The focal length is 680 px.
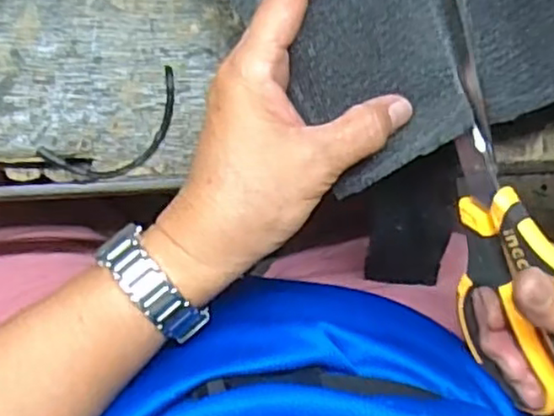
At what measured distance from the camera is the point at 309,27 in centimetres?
29.8

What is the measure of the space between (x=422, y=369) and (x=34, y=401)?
0.549ft

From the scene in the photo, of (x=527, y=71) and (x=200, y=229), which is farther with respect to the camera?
(x=527, y=71)

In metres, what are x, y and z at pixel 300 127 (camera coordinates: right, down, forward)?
(0.010, -0.034, 0.282)

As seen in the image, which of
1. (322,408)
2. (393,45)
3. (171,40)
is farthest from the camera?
(171,40)

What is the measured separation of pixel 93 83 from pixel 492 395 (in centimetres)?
25.6

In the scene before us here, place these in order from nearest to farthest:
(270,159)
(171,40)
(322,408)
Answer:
(322,408) → (270,159) → (171,40)

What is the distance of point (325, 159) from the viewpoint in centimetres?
27.7

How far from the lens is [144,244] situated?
0.915ft

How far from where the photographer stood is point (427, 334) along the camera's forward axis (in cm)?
34.0

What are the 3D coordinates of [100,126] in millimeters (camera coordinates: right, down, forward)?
(-93, -43, 354)

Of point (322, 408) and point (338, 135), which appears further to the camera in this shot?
point (338, 135)

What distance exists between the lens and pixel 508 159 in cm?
38.0

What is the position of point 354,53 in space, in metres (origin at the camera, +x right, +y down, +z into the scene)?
(0.035, -0.070, 0.305)

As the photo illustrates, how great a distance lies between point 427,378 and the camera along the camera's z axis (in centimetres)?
31.0

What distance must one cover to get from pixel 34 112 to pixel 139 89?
56 mm

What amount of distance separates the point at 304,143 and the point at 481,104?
90 mm

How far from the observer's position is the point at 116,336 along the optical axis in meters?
0.269

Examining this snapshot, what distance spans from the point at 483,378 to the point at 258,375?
121 millimetres

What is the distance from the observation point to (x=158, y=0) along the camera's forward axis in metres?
0.360

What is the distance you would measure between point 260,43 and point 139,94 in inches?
4.08

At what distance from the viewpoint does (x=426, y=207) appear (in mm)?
383

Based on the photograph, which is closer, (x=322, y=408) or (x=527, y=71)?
(x=322, y=408)
